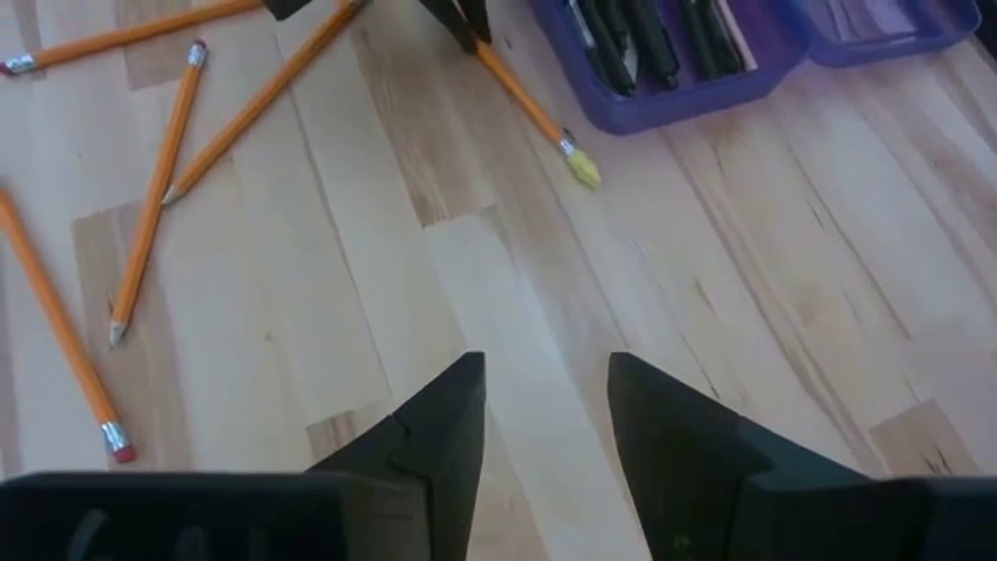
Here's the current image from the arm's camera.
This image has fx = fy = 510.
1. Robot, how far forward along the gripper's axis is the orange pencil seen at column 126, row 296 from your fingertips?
140mm
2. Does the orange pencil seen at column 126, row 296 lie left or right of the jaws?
Left
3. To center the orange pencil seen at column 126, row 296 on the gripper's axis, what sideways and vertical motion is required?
Left 202mm, down 40mm
